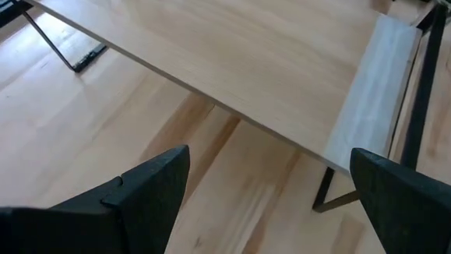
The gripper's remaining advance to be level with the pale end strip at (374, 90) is 13.3 cm.
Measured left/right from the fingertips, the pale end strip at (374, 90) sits 10.5 cm to the right.
